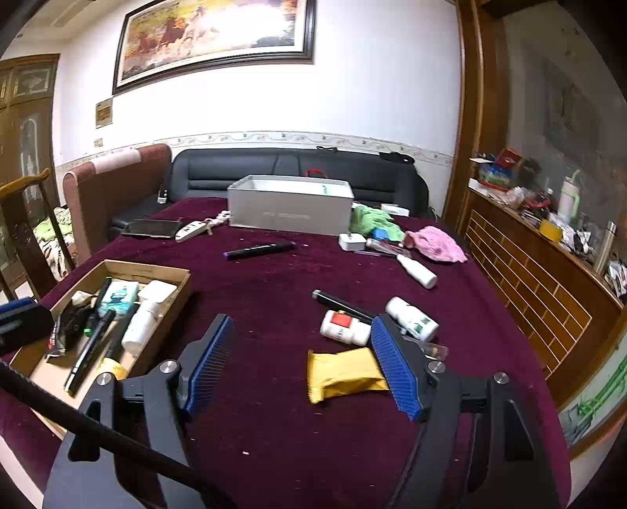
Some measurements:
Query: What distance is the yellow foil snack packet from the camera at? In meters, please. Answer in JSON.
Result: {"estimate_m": 0.217}
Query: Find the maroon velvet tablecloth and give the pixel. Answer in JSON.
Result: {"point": [274, 298]}
